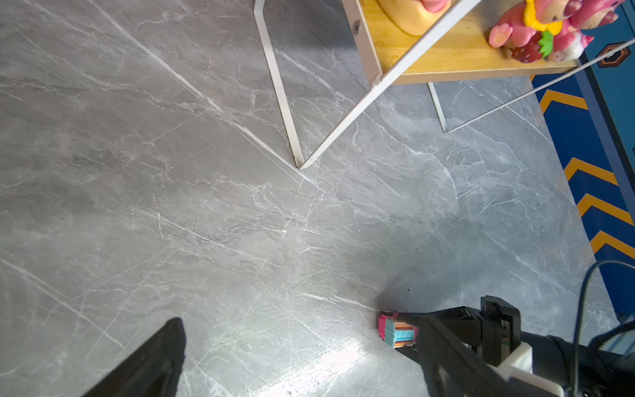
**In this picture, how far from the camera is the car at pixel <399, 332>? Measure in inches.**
Around 10.7 inches.

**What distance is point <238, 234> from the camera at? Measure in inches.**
Around 9.8 inches.

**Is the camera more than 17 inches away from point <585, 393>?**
No.

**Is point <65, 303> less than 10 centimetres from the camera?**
No.

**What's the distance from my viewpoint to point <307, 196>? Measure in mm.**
Around 291 millimetres.

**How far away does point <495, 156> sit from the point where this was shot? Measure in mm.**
Around 473 millimetres.

